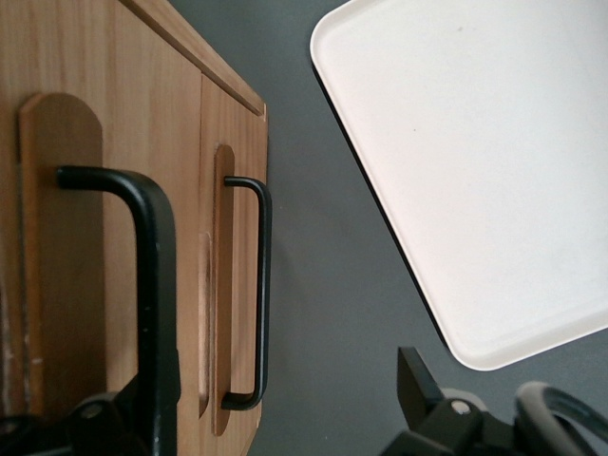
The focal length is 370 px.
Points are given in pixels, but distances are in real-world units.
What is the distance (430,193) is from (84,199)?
30.7cm

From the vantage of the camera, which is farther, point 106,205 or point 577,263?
point 577,263

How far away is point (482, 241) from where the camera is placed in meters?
0.35

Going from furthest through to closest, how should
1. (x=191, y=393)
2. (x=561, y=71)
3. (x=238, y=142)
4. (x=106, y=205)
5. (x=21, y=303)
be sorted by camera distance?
(x=561, y=71)
(x=238, y=142)
(x=191, y=393)
(x=106, y=205)
(x=21, y=303)

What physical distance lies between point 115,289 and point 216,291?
0.11 metres

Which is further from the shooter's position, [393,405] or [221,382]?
[393,405]

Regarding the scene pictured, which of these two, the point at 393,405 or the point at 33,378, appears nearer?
the point at 33,378

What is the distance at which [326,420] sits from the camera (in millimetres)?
396

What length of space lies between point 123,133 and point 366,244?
270 mm

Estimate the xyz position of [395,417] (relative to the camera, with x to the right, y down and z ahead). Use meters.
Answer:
(0.092, 0.201, 0.385)

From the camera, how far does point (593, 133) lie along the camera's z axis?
0.33 meters

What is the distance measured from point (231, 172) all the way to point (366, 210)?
15.7cm

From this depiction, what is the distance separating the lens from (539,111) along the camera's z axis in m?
0.34

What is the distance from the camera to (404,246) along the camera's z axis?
0.36m

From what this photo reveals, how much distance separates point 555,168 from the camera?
341 millimetres

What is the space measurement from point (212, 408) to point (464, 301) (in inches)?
9.97

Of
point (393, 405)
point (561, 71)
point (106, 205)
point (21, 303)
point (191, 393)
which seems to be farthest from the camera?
point (393, 405)

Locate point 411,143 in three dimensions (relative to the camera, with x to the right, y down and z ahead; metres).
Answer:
(0.100, -0.082, 0.354)

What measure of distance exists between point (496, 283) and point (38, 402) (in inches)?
14.34

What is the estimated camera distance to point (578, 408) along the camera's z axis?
0.12 meters

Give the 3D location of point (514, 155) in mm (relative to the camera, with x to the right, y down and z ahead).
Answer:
(195, -69, 344)

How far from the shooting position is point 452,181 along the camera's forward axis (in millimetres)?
353

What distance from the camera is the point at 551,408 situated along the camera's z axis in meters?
0.10
